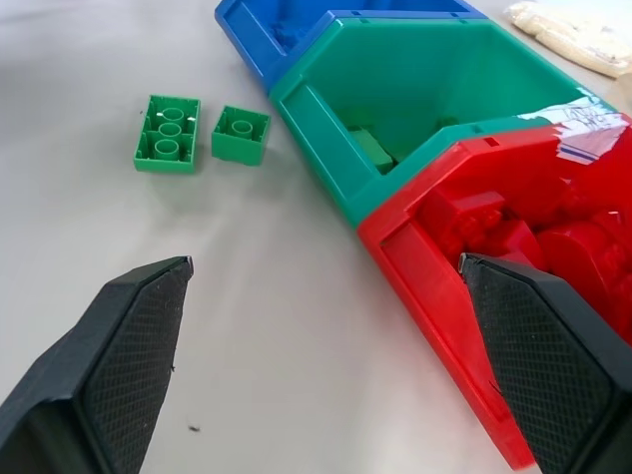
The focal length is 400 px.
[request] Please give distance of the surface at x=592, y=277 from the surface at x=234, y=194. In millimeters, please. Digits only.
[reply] 190
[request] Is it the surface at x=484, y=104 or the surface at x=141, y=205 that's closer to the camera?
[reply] surface at x=141, y=205
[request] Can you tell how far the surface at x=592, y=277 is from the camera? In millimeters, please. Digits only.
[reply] 188
